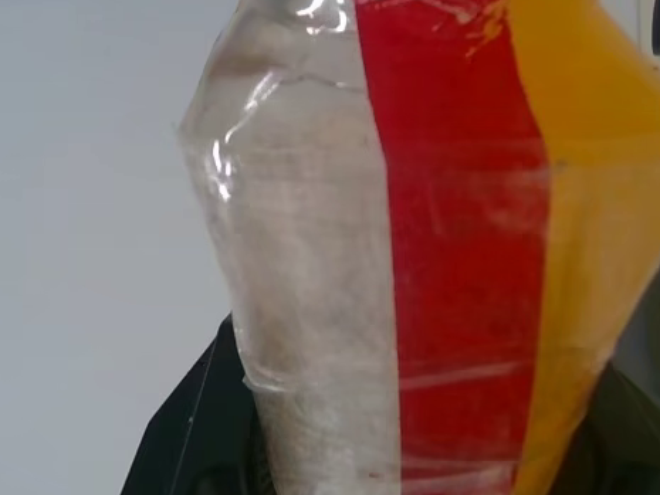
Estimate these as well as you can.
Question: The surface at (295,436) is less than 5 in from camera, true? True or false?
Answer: true

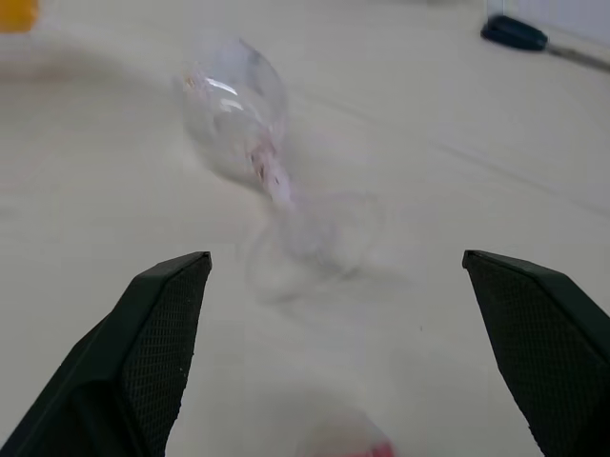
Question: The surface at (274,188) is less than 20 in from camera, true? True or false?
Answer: true

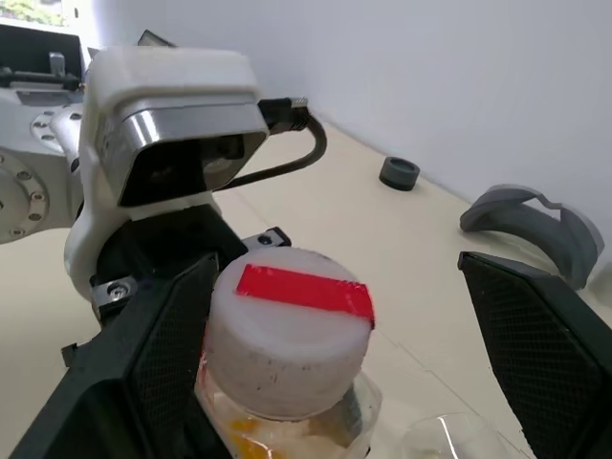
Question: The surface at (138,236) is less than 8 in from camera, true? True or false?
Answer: true

